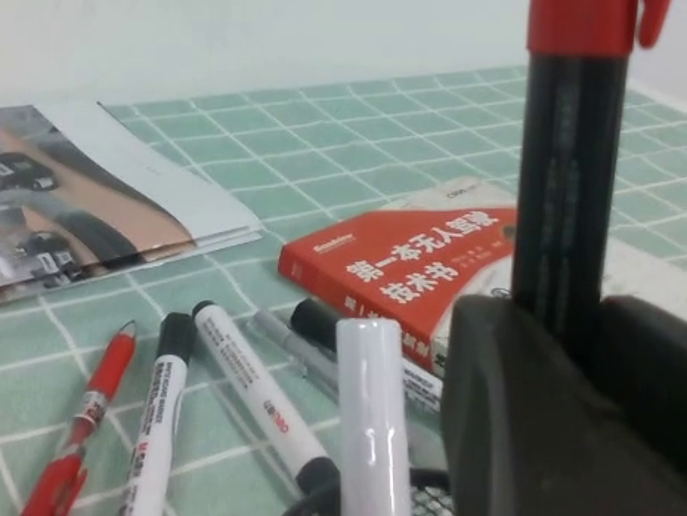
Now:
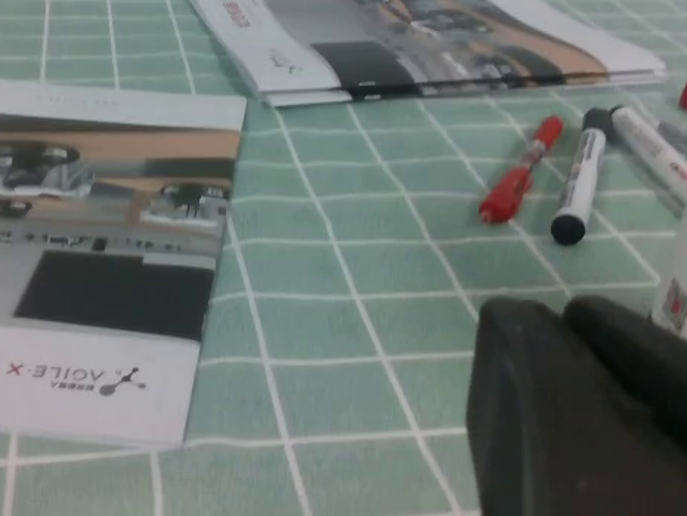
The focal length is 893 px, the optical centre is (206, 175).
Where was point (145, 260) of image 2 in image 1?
out of view
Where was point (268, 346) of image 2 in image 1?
out of view
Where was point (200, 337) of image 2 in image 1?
out of view
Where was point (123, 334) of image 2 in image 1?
out of view
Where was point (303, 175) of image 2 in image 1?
out of view
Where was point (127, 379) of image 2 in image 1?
out of view
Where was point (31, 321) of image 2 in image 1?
out of view
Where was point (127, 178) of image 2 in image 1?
out of view
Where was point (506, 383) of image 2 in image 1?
on the gripper
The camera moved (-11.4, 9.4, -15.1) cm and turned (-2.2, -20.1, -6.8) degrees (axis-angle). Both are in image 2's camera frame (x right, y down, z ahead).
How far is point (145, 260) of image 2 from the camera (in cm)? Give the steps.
Same point in image 1: out of view, so can't triangulate
Depth ≈ 40.4 cm
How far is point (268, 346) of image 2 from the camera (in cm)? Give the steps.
Same point in image 1: out of view, so can't triangulate
Depth ≈ 36.1 cm
